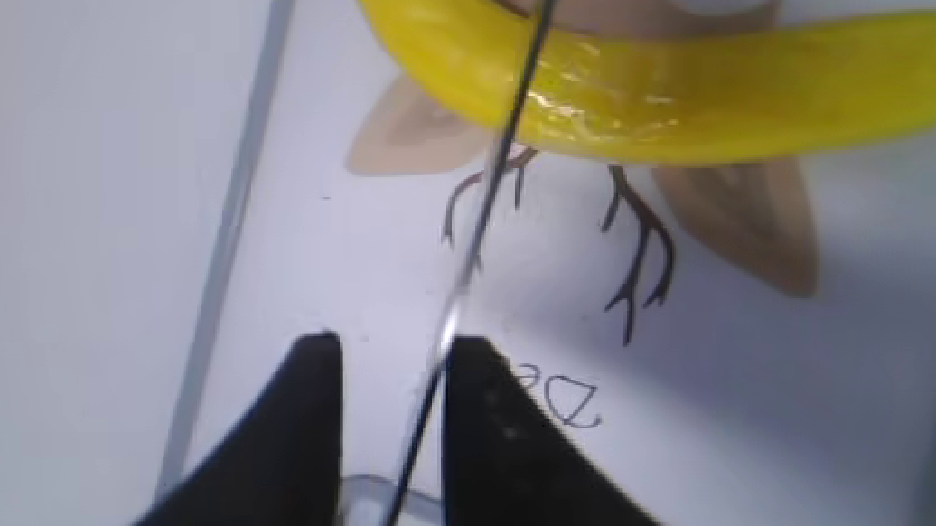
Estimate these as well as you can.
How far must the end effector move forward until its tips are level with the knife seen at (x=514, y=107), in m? 0.127 m
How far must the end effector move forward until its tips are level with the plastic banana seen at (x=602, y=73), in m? 0.123 m
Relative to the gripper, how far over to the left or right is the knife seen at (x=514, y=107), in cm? Right: 3.5 cm
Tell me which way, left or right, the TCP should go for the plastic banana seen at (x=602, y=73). Right
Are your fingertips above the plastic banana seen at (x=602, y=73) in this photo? No
